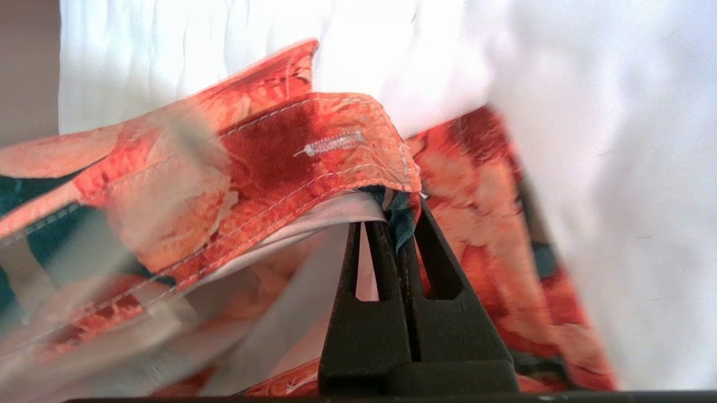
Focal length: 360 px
Input: What's the range from the camera to point [689, 277]? Tell me briefly.
Output: Estimated at 12.8 centimeters.
Input: Between point [98, 65] and point [494, 129], what's the distance? Tell me briefly.
Output: The distance is about 49.8 centimeters.
Input: how far is it point [689, 277] to point [595, 210]
Tell me briefly.
Output: It's about 3.8 centimeters.
Input: Depth to point [638, 174], please. Tell me briefly.
Output: That's 14.0 centimeters.
Input: Which is nearer to us in this shot, point [178, 43] or point [494, 129]? Tell me briefly.
Output: Looks like point [494, 129].
Input: what depth is point [504, 156] at
Tell me briefly.
Output: Close to 18.0 centimeters.
Input: how far away is point [595, 210] from the camera in this shot
Tell me briefly.
Output: 15.0 centimeters.
